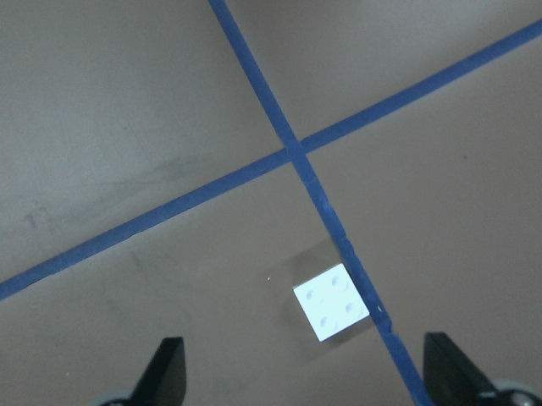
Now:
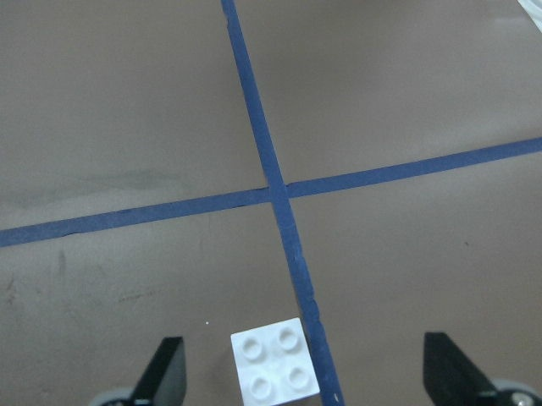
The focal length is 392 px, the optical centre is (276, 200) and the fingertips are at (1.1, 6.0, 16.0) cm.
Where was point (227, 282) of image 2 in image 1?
[274, 244]
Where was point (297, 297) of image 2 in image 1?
[334, 241]
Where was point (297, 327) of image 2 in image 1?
[343, 273]
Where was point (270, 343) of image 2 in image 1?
[326, 290]
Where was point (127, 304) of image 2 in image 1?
[203, 280]
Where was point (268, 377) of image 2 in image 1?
[330, 315]
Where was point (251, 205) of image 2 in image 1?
[275, 169]
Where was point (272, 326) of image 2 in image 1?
[323, 275]
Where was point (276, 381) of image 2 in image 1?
[337, 316]
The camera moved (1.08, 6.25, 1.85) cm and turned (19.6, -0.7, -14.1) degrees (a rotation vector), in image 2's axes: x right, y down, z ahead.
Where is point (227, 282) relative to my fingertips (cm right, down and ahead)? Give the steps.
Match in image 1: (274, 244)
Lens distortion: small
Without the rotation = (274, 244) rotated by (-19.6, 0.7, 14.1) degrees = (249, 388)
Disparity in y = 388 - 282 = 106 px
Pixels from centre = 388 - 200 = 188 px
Depth = (focal length * move down - pixels from centre * move ahead) / disparity = (392 * 6.25 - 188 * 1.85) / 106 = (2450 - 347.8) / 106 = 2102.2 / 106 = 19.8 cm
Right of the camera = (x - centre x) * depth / focal length = (227 - 276) * 19.8 / 392 = -2.5 cm
Down from the camera = (y - centre y) * depth / focal length = (282 - 200) * 19.8 / 392 = 4.1 cm
From the fingertips = (right, down, depth) - fingertips = (-2.5, 4.1, 19.8) - (1.1, 6.0, 16.0) = (-3.6, -1.9, 3.8) cm
Between the fingers? no
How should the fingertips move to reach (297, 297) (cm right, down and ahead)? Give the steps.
Match in image 1: (334, 241)
Lens distortion: small
Without the rotation = (334, 241) rotated by (-19.6, 0.7, 14.1) degrees = (315, 402)
Disparity in y = 402 - 297 = 105 px
Pixels from centre = 402 - 200 = 202 px
Depth = (focal length * move down - pixels from centre * move ahead) / disparity = (392 * 6.25 - 202 * 1.85) / 105 = (2450 - 373.7) / 105 = 2076.3 / 105 = 19.8 cm
Right of the camera = (x - centre x) * depth / focal length = (297 - 276) * 19.8 / 392 = 1.1 cm
Down from the camera = (y - centre y) * depth / focal length = (297 - 200) * 19.8 / 392 = 4.9 cm
From the fingertips = (right, down, depth) - fingertips = (1.1, 4.9, 19.8) - (1.1, 6.0, 16.0) = (0.0, -1.1, 3.8) cm
Between the fingers? no
